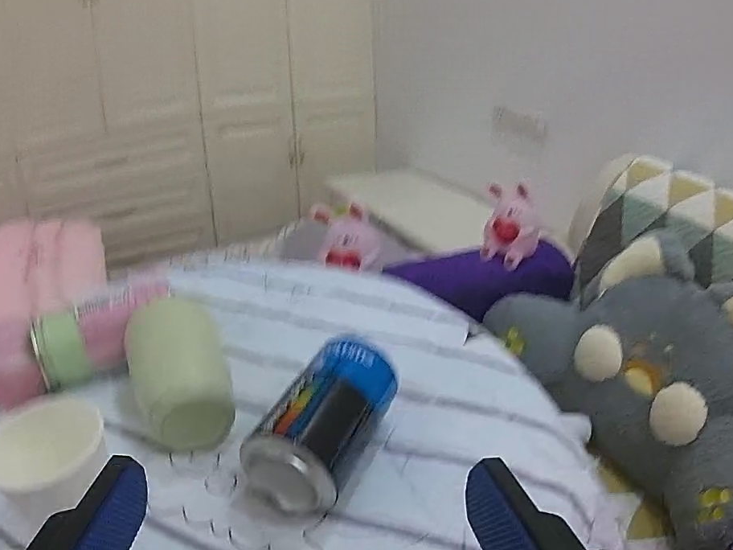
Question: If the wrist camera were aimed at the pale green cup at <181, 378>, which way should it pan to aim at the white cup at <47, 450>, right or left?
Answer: left

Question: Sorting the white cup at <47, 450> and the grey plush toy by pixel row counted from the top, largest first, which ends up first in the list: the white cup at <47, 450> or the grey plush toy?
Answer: the white cup

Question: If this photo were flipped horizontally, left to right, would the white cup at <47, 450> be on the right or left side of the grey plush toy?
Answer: right

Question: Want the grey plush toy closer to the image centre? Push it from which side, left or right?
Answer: right

